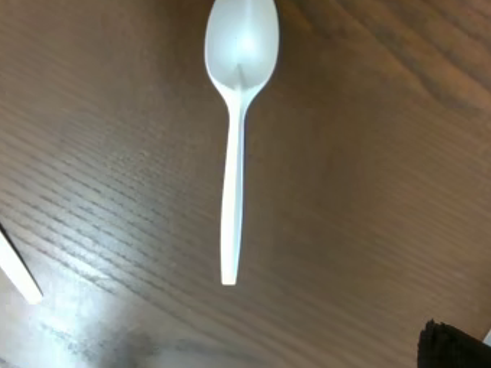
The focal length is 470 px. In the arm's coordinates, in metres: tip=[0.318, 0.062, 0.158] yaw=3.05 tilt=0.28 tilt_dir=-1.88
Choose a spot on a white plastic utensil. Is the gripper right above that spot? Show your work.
White plastic utensil: pixel (243, 29)
Where the gripper would land: (173, 190)
Error right in the image ≈ 0.035 m
Error up in the image ≈ 0.086 m
Image right, in the arm's axes = (cos(yaw), sin(yaw)) = (cos(3.05), sin(3.05)) = (-0.996, 0.091)
Image up, in the arm's axes = (-sin(yaw), cos(yaw)) = (-0.091, -0.996)
Move = error right * image right + error up * image up = 0.035 * (-0.996, 0.091) + 0.086 * (-0.091, -0.996) = (-0.043, -0.082) m
Goal = tip + move = (0.318, 0.062) + (-0.043, -0.082) = (0.275, -0.020) m
Distance to move = sqrt((-0.043)^2 + (-0.082)^2) = 0.093 m
Lined up (within 0.02 m)? 0.093 >= 0.02, so no
